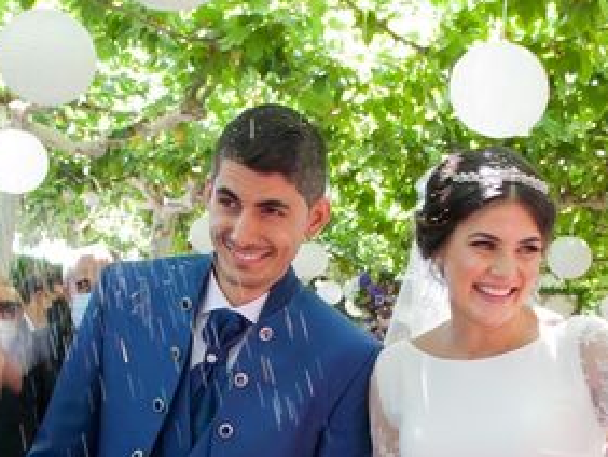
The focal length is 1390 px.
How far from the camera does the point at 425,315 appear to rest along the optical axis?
11.9ft

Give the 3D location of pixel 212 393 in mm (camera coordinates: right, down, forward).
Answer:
(-168, 302, 2605)

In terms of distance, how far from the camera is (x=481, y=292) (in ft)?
8.76

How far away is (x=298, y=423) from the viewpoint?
2.58 m

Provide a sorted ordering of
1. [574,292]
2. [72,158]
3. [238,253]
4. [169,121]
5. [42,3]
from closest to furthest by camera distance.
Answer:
1. [238,253]
2. [42,3]
3. [169,121]
4. [72,158]
5. [574,292]

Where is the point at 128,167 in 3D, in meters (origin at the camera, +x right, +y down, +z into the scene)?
(-2.29, -0.81, 18.33)

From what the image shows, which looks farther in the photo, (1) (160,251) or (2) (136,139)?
(1) (160,251)

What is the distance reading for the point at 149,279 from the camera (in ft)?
8.88

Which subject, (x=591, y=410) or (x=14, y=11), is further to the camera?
(x=14, y=11)

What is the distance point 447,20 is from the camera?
996 centimetres

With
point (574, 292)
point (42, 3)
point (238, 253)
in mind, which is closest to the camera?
point (238, 253)

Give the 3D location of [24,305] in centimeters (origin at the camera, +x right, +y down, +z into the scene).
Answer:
(-101, 27, 512)

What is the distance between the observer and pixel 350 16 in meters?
11.1

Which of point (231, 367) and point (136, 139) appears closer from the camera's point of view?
point (231, 367)

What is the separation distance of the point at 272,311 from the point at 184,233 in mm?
22676

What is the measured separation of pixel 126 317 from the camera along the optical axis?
8.78ft

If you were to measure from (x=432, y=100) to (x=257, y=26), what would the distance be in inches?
91.0

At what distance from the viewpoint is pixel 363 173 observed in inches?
683

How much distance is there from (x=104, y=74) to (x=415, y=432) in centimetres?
1261

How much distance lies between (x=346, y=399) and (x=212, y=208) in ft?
1.45

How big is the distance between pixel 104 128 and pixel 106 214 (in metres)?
15.9

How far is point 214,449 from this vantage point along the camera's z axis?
252 centimetres

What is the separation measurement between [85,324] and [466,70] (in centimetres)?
380
